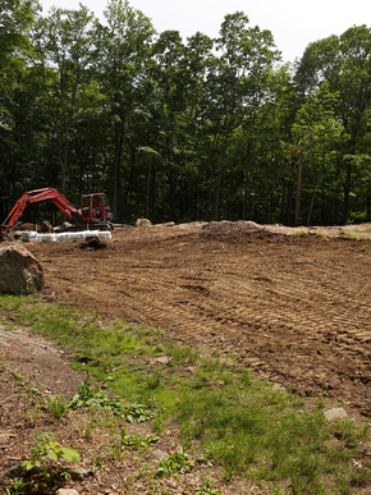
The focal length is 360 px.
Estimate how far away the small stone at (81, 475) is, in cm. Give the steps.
Edges: (68, 472), (94, 472)
Physical size ≈ 21.5 cm
Size in the image = 94 - 68 = 26 px
Distance = focal length × physical size / size in the image = 360 × 21.5 / 26 = 297.7 cm
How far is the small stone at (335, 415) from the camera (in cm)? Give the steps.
Edges: (324, 416), (347, 413)
Physical size ≈ 27.2 cm
Size in the image = √((347 - 324)² + (416 - 413)²) = 23 px
Distance = focal length × physical size / size in the image = 360 × 27.2 / 23 = 425.7 cm
